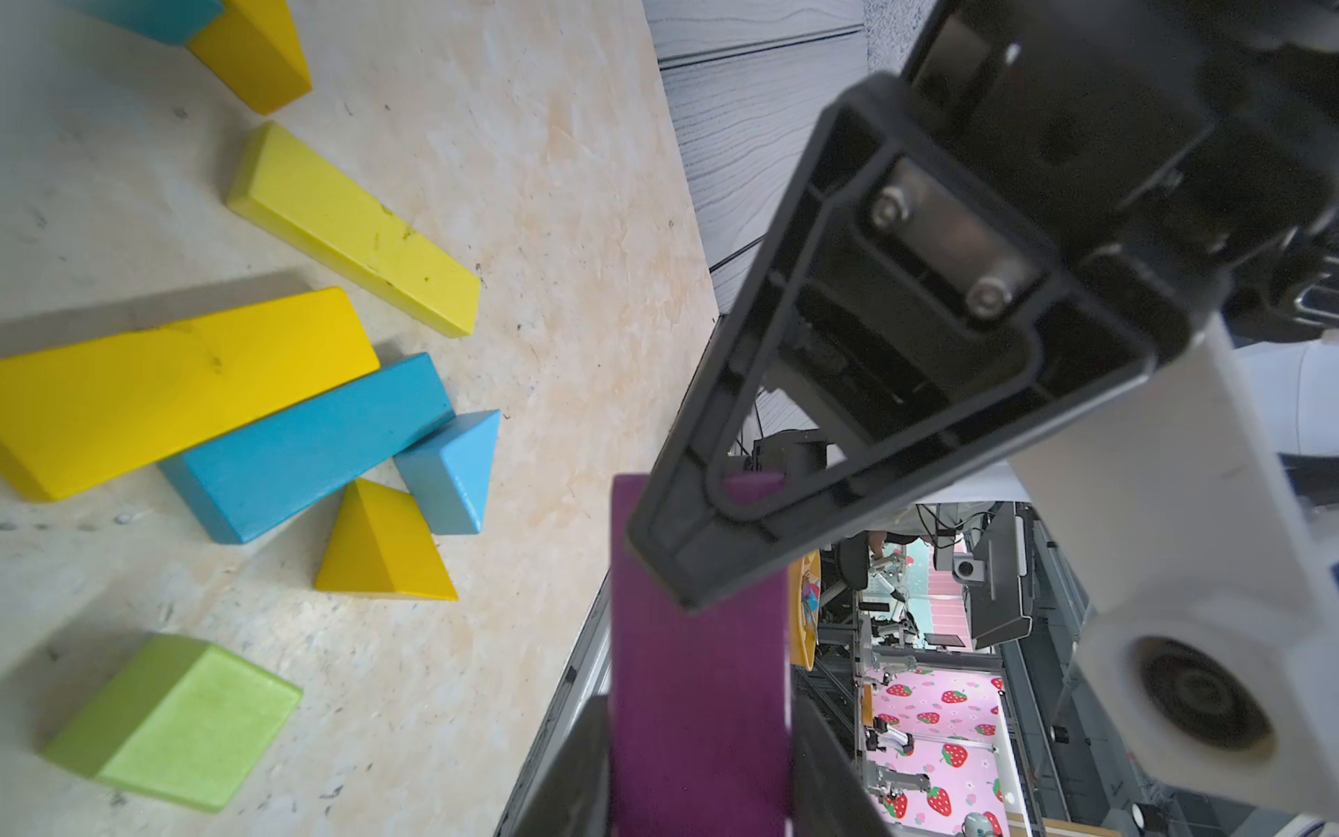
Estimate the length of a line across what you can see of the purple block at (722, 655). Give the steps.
Physical size ≈ 2.7 cm
Endpoints: (612, 655), (787, 655)
Size in the image = 787 − 612 = 175 px
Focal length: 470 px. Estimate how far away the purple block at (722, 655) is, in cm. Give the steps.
Depth = focal length × physical size ÷ size in the image = 470 × 2.7 ÷ 175 = 7.3 cm
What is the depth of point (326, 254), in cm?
16.7
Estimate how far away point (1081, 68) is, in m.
0.07
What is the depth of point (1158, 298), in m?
0.07
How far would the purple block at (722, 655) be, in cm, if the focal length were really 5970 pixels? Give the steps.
Depth = focal length × physical size ÷ size in the image = 5970 × 2.7 ÷ 175 = 92.1 cm
